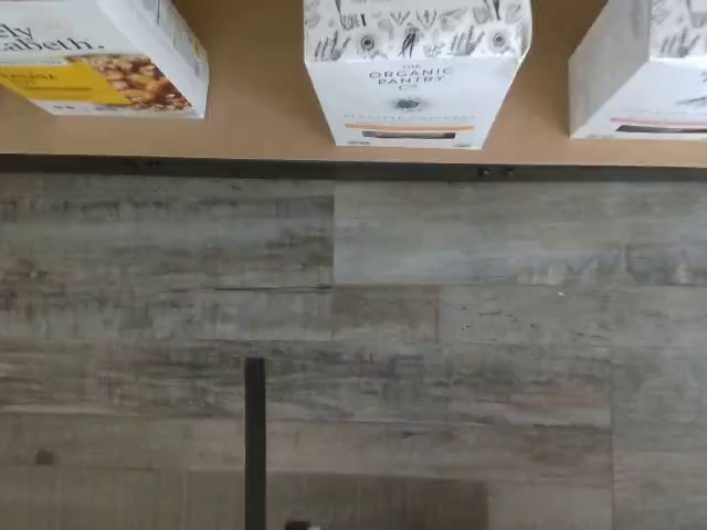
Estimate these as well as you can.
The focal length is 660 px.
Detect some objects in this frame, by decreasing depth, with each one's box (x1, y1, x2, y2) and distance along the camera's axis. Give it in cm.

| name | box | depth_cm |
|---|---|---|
| white cereal box | [0, 0, 209, 118] | 42.8 |
| white cereal box | [304, 0, 532, 149] | 38.2 |
| white cereal box | [570, 0, 707, 140] | 38.2 |

